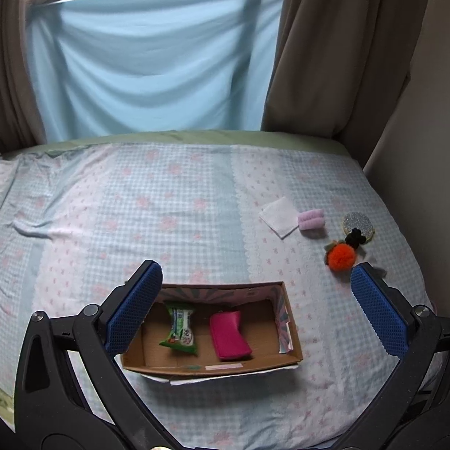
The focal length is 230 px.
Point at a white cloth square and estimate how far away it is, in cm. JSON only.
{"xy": [280, 217], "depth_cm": 65.0}
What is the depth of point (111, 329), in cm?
6.1
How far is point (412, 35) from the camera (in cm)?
58.7
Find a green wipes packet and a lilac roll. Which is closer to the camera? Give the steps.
Green wipes packet: at (181, 332), depth ≈ 36.3 cm
Lilac roll: at (312, 222), depth ≈ 60.8 cm
Compare the depths: 36.3 < 60.8
Closer: green wipes packet
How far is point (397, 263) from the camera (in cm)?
59.6
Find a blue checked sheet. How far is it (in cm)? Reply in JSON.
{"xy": [148, 209], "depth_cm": 58.9}
